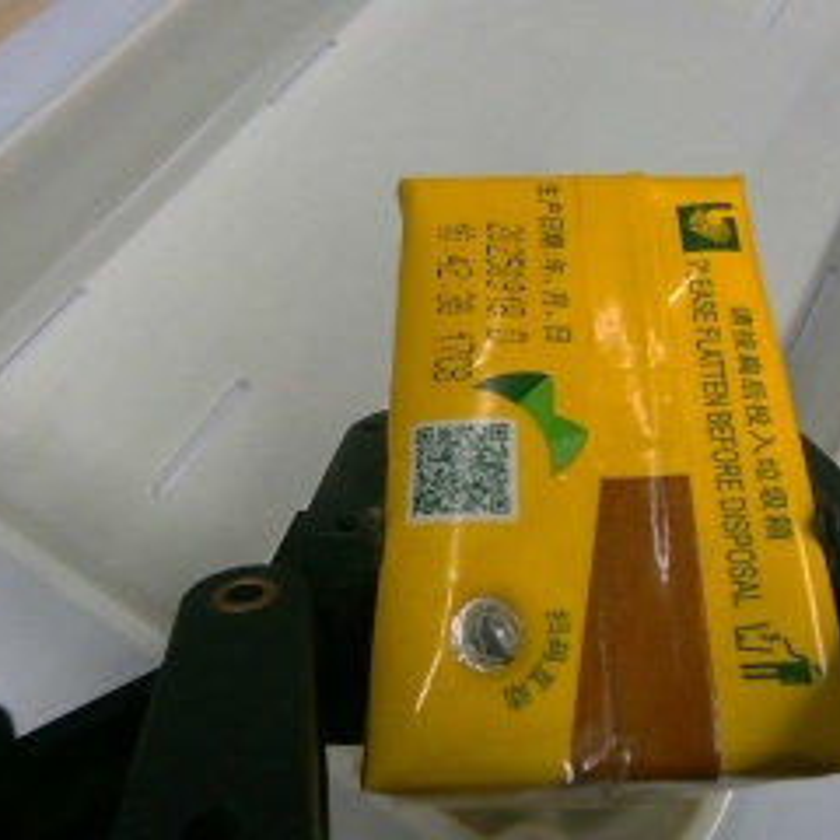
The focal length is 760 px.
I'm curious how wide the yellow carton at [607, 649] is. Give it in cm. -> about 4.1 centimeters
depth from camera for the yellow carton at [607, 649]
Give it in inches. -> about 2.7 inches
